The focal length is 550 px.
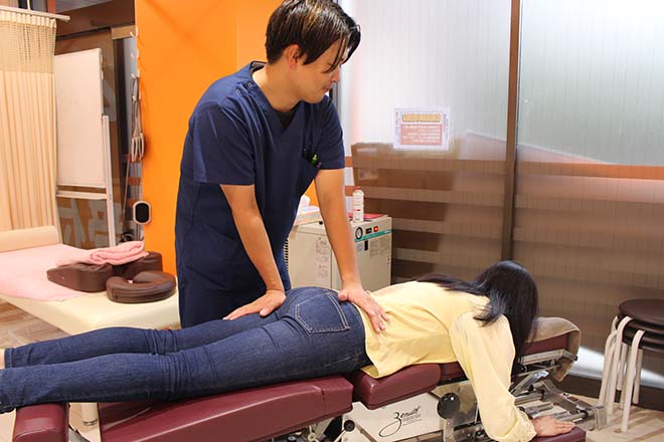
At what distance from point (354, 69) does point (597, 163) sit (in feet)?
4.44

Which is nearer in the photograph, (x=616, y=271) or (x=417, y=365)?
(x=417, y=365)

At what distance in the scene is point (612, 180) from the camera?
2.42 m

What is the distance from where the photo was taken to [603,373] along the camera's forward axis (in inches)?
93.0

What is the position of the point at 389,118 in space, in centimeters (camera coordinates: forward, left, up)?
(300, -31, 56)

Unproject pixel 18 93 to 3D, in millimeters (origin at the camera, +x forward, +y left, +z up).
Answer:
(3504, 1986, 807)

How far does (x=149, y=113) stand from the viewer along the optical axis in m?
3.01

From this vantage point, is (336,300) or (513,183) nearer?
(336,300)

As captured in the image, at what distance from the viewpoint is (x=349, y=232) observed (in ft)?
5.27

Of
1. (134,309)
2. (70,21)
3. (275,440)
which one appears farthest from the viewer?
(70,21)

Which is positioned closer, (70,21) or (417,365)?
(417,365)

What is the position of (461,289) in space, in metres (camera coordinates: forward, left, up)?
(1.54, -0.36, -0.19)

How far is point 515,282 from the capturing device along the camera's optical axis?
1504 mm

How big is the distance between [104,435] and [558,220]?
2.16m

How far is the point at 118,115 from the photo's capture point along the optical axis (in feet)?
13.0

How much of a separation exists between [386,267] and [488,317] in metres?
1.55

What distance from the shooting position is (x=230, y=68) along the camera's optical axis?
8.63 feet

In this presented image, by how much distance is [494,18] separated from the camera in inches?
103

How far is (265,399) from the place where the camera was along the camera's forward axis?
119 centimetres

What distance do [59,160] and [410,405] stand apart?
2853 mm

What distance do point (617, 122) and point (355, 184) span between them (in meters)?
1.36

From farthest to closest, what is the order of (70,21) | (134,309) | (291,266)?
1. (70,21)
2. (291,266)
3. (134,309)

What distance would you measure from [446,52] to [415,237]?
976 mm
